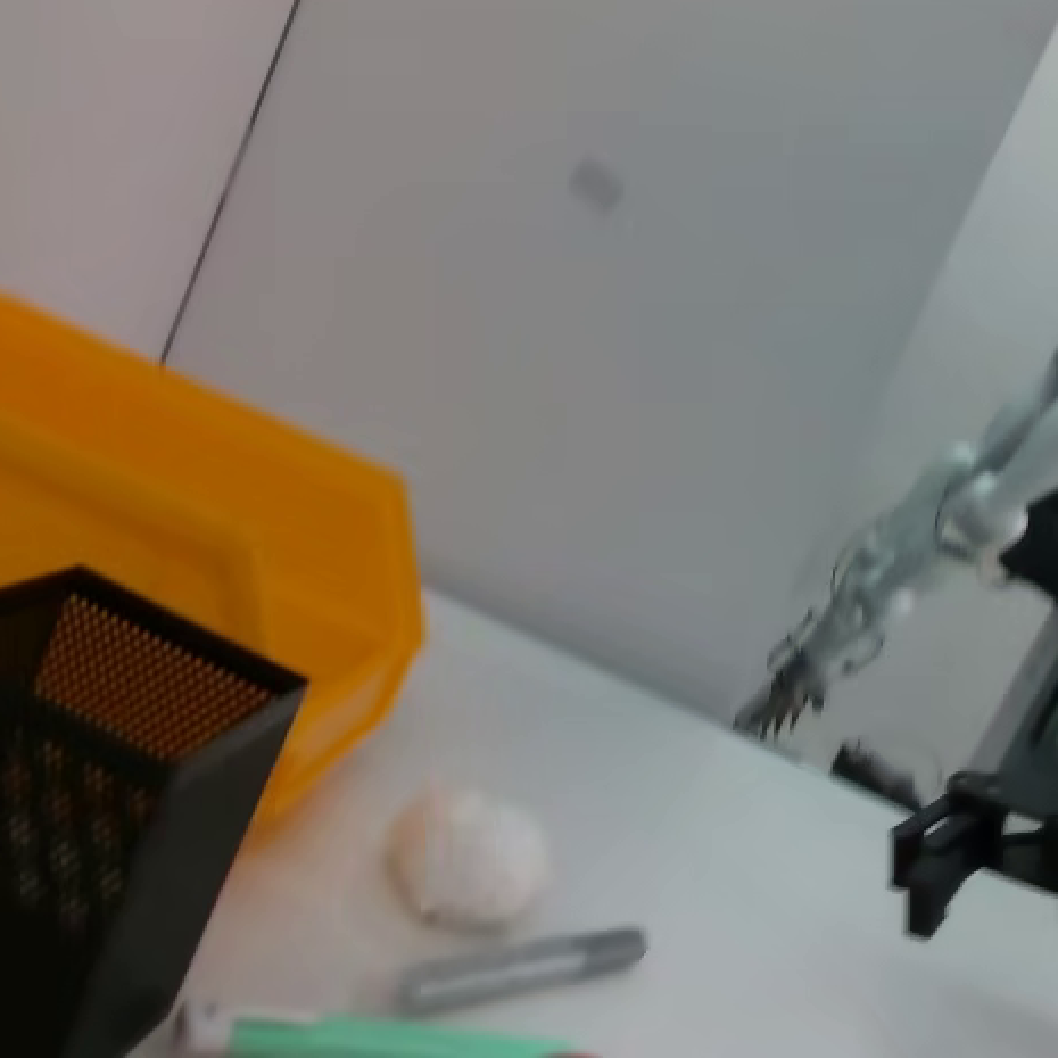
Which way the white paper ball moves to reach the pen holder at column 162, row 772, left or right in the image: left.
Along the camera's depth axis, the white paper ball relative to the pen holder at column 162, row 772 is farther.
